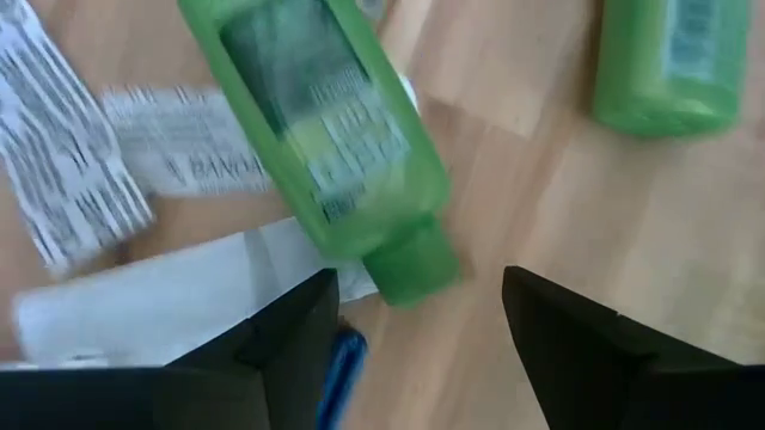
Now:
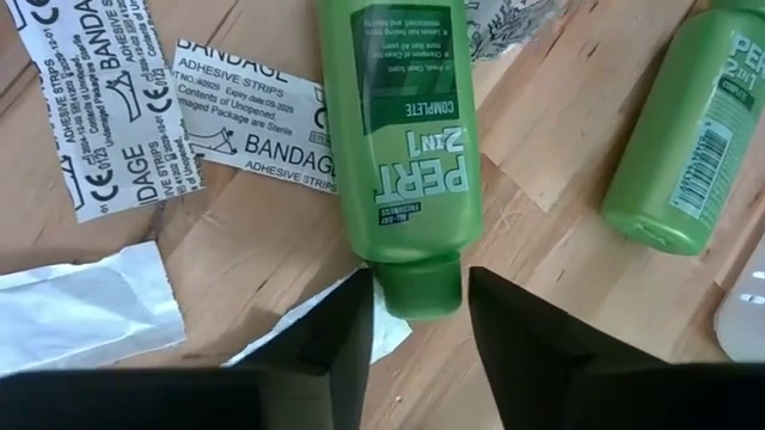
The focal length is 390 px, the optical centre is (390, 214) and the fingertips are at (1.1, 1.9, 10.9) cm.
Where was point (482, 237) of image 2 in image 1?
[459, 185]
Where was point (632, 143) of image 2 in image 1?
[606, 27]
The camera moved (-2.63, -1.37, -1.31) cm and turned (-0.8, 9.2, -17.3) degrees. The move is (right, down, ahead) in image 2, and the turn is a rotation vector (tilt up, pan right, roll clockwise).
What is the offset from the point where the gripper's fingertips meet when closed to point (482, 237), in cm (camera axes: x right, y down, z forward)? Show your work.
In image 1: (459, 185)
Lens distortion: small
Corrected for the turn = (459, 185) rotated by (0.8, -9.2, 17.3) degrees = (403, 192)
Disparity in x = 403 - 482 = -79 px
Pixels from centre = 403 - 390 = 13 px
Depth = (focal length * move right - pixels from centre * move ahead) / disparity = (390 * (-2.63) - 13 * (-1.31)) / (-79) = (-1025.7 - (-17.03)) / (-79) = -1008.67 / (-79) = 12.8 cm
Right of the camera = (x - centre x) * depth / focal length = (482 - 390) * 12.8 / 390 = 3.0 cm
Down from the camera = (y - centre y) * depth / focal length = (237 - 214) * 12.8 / 390 = 0.8 cm
Offset = (right, down, depth) - fingertips = (3.0, 0.8, 12.8) - (1.1, 1.9, 10.9) = (1.9, -1.1, 1.9) cm
Would closing now pinch that exact spot? no
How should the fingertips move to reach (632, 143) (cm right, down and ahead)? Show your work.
In image 1: (606, 27)
Lens distortion: small
Corrected for the turn = (606, 27) rotated by (0.8, -9.2, 17.3) degrees = (574, 94)
Disparity in x = 574 - 632 = -58 px
Pixels from centre = 574 - 390 = 184 px
Depth = (focal length * move right - pixels from centre * move ahead) / disparity = (390 * (-2.63) - 184 * (-1.31)) / (-58) = (-1025.7 - (-241.04)) / (-58) = -784.66 / (-58) = 13.5 cm
Right of the camera = (x - centre x) * depth / focal length = (632 - 390) * 13.5 / 390 = 8.4 cm
Down from the camera = (y - centre y) * depth / focal length = (143 - 214) * 13.5 / 390 = -2.5 cm
Offset = (right, down, depth) - fingertips = (8.4, -2.5, 13.5) - (1.1, 1.9, 10.9) = (7.3, -4.4, 2.6) cm
Would closing now pinch that exact spot? no
